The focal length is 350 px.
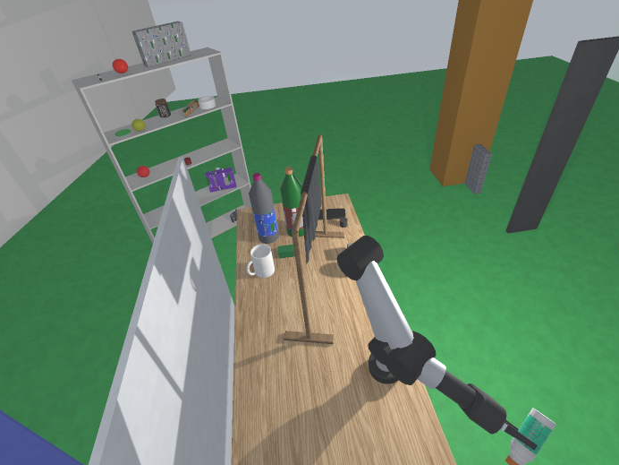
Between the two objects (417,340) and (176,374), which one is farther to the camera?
(176,374)

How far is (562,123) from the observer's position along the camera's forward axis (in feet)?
6.712

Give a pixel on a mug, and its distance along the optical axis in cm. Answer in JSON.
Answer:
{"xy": [261, 264], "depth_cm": 130.1}

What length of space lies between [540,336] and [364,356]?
1.449 m

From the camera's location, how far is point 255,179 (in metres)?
1.321

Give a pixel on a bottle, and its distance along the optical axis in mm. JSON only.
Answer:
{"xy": [291, 200], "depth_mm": 1383}

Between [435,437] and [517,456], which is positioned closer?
[517,456]

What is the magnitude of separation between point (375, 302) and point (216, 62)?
206.4 cm

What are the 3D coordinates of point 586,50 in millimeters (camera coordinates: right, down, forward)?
(1424, -933, 1787)

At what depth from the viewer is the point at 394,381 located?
0.995m

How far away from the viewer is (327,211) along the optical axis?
63.60 inches

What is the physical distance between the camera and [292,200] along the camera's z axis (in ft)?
4.536

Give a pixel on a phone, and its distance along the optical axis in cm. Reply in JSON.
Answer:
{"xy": [333, 213], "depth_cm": 160.2}

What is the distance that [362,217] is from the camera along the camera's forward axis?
9.421 ft

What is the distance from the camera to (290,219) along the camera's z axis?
1448 millimetres

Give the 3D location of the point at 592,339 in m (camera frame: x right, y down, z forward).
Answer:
(1.564, 0.588, 1.921)

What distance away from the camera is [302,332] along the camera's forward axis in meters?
1.138

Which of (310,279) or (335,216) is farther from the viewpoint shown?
(335,216)

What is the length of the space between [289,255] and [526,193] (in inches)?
72.86

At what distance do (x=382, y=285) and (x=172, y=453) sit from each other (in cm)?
72.7
